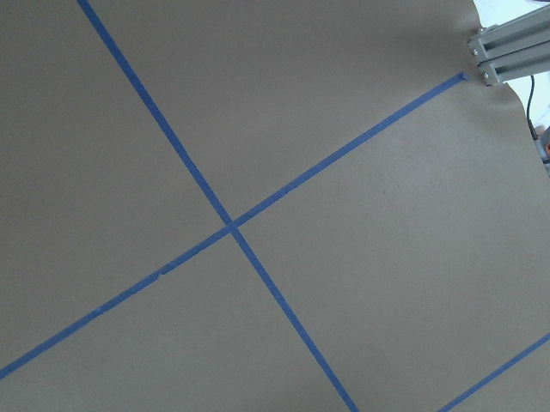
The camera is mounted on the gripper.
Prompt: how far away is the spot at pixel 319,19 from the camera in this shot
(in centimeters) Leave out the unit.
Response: 47.1

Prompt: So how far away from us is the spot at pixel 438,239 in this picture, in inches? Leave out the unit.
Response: 21.1

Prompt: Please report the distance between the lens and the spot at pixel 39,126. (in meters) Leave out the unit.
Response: 0.436

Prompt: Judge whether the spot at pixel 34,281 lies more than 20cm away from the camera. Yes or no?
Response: yes

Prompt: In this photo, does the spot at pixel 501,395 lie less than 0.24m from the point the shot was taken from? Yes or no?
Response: no

